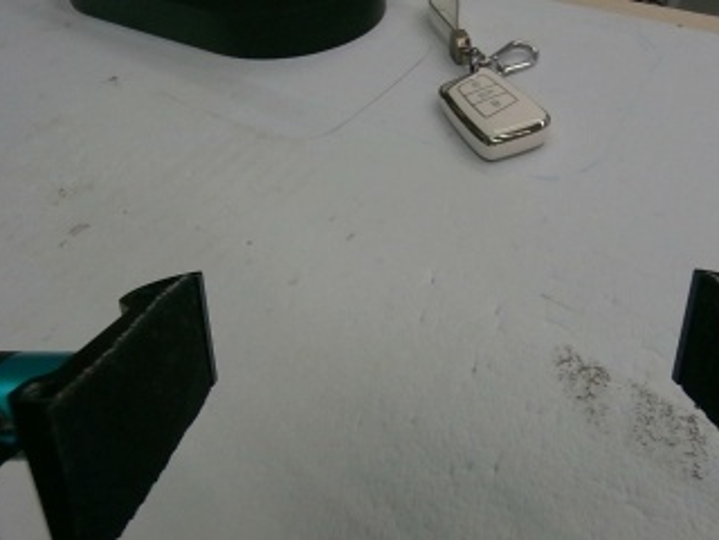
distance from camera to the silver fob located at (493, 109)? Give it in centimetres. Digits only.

24.1

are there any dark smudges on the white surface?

yes, there are some dark speckled marks on it.

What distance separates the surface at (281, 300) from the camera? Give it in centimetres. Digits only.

19.4

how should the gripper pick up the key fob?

gently by its sides, without pressing the buttons

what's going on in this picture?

a gripper with two black jaws is open over a scuffed white surface, with a white and silver key fob and the bottom of a dark object farther back.

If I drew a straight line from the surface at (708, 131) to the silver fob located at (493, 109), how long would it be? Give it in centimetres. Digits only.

11.4

